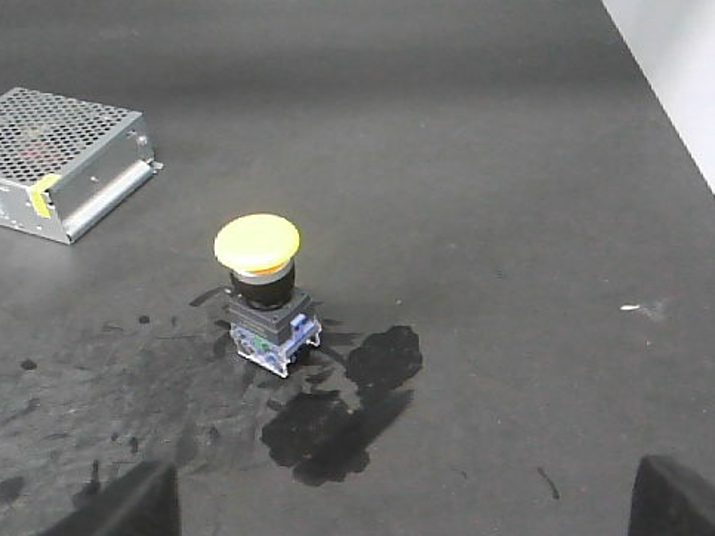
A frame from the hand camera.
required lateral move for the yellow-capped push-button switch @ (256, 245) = left
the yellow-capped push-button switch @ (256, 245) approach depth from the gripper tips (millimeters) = 224
